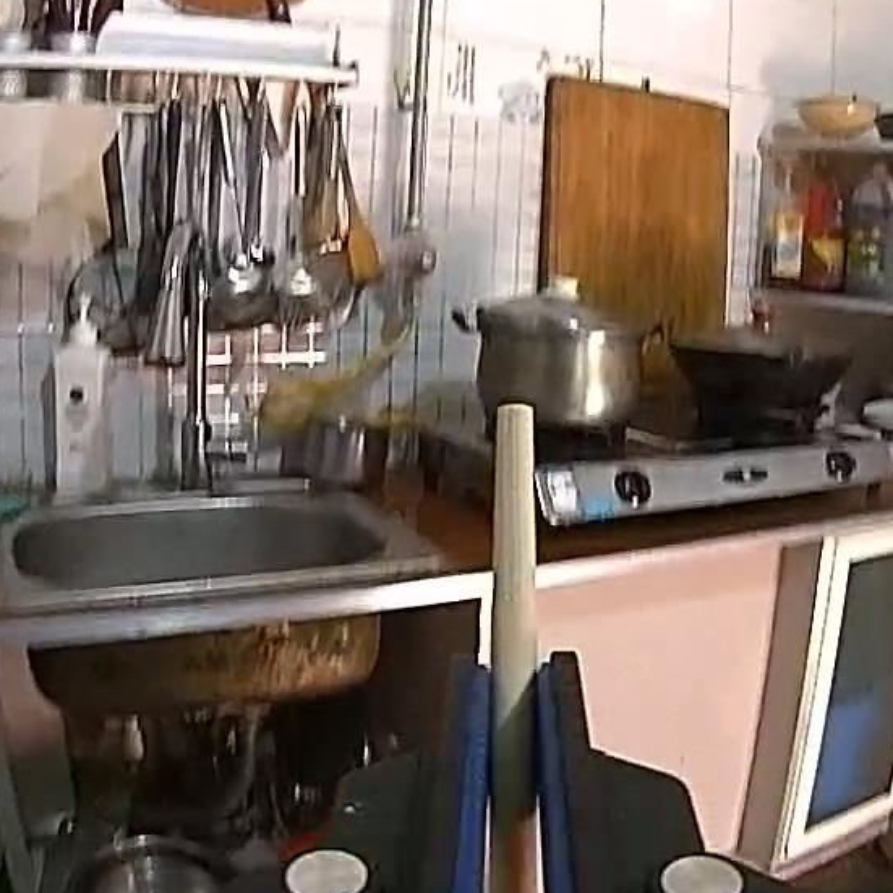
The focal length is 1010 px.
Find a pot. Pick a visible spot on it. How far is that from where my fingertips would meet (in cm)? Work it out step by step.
Where the fingertips would meet: at (507, 702), depth ≈ 13.1 cm
Pot: at (559, 355), depth ≈ 137.0 cm
Forward = object depth - fingertip depth = 137.0 - 13.1 = 123.9 cm
Right of the fingertips ≈ 6.9 cm
Down from the fingertips ≈ -15.1 cm
Straight-line distance = √(forward² + right² + down²) = √(123.9² + 6.9² + (-15.1)²) = 125.0 cm
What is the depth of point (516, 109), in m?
1.703
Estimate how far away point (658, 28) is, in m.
1.833
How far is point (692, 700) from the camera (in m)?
1.453
